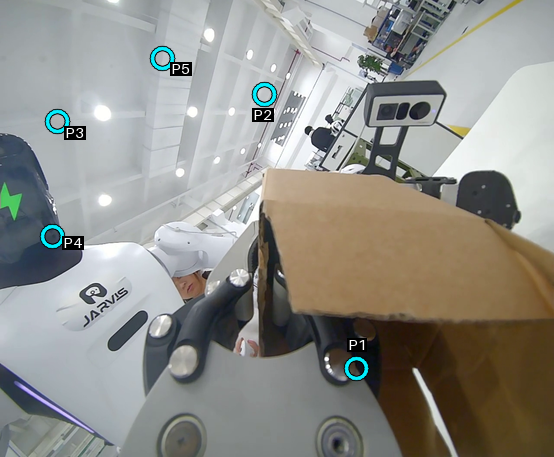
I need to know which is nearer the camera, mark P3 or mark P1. Mark P1.
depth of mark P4 About 0.3 m.
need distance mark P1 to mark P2 About 6.7 m.
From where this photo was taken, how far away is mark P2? About 5.8 m.
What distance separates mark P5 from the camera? About 3.4 m.
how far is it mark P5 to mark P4 About 4.3 m.
